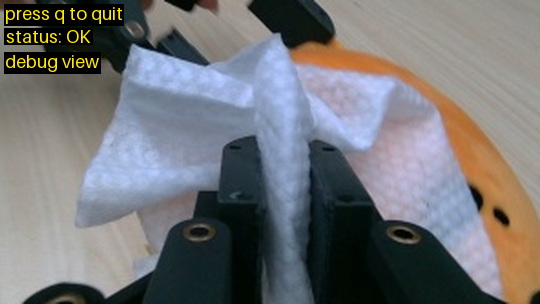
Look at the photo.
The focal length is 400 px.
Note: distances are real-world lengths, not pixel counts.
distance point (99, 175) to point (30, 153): 13.7 cm
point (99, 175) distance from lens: 11.1 cm
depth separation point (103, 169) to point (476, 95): 18.4 cm
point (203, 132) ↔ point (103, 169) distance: 3.1 cm
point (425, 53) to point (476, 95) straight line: 5.3 cm
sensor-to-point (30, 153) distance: 21.6 cm
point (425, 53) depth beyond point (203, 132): 20.7 cm
